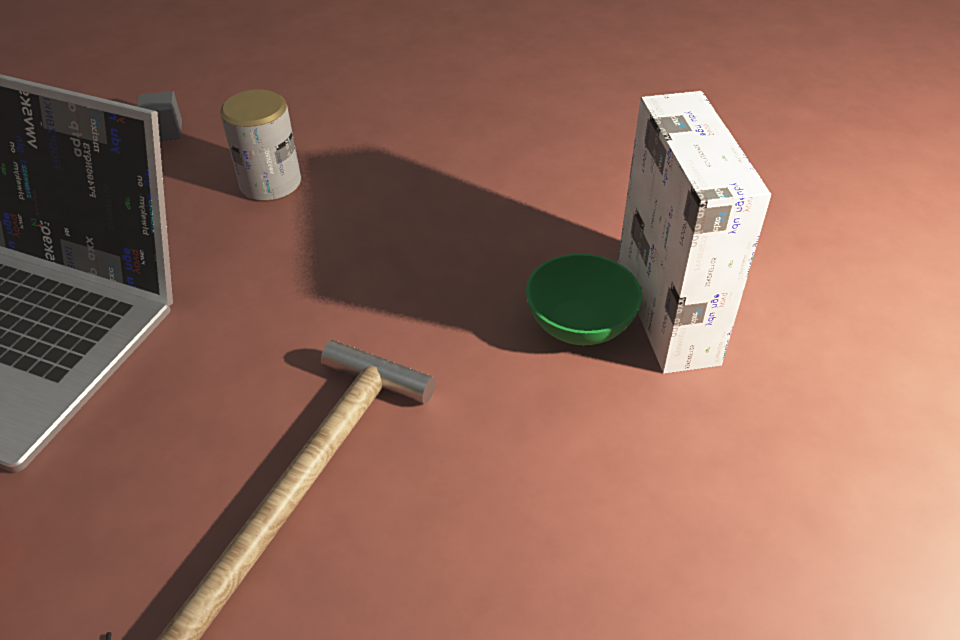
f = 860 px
Operator: Estimate depth: the cube at (165, 113). Round it. Reply in plain English.
Robot: The depth of the cube at (165, 113) is 108 cm.
Operator: Please tell me the depth of the can at (261, 144) as seen from the camera. Round it. Reply in plain English.
Robot: From the lens, the can at (261, 144) is about 96 cm away.
Operator: If I drew a straight line from the can at (261, 144) to the hammer at (296, 480), how long would it be? Round it. Reply in plain English.
Robot: A string stretched from the can at (261, 144) to the hammer at (296, 480) would measure 42 cm.
Operator: Out of the bowl at (583, 298) and the hammer at (296, 480), which is closer in? Reply in plain English.
Robot: Of the two, the bowl at (583, 298) and the hammer at (296, 480), the one nearest the camera is the hammer.
